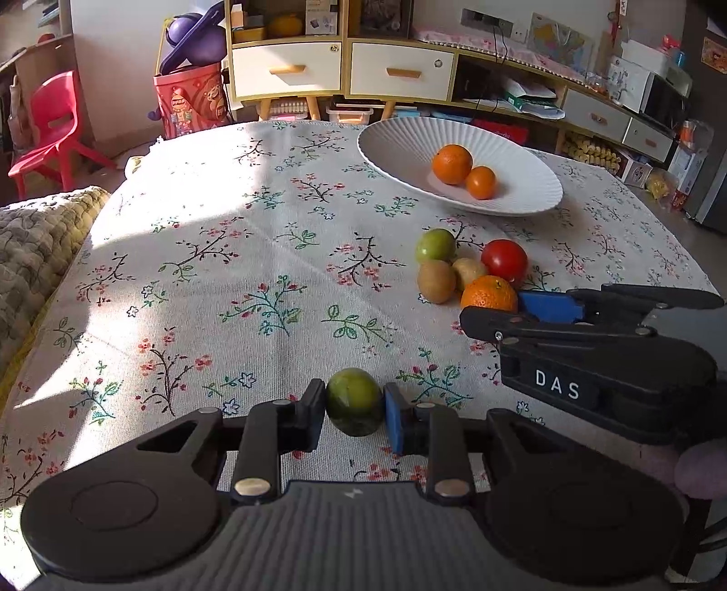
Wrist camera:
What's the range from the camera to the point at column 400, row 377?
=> The point at column 400, row 377 sits about 0.182 meters away.
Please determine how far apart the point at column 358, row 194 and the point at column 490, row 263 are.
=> Approximately 0.144 meters.
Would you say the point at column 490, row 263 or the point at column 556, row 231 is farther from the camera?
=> The point at column 556, row 231 lies farther out.
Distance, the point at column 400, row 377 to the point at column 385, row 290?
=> My estimate is 0.065 meters.
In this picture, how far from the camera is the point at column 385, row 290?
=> I'd say 0.224 meters.
